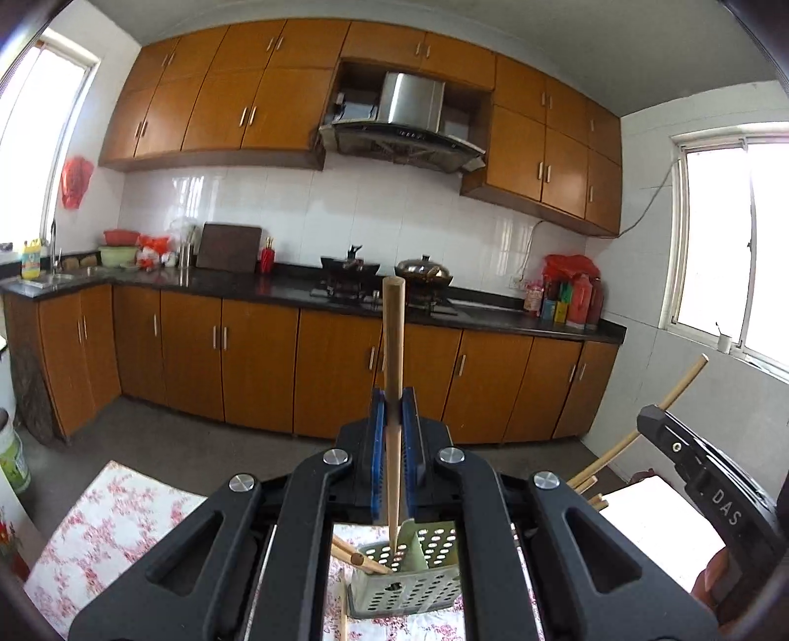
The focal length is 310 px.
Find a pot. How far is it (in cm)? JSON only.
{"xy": [423, 270], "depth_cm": 147.9}
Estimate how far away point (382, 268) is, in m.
1.81
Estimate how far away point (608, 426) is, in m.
1.51
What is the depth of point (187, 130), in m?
1.14
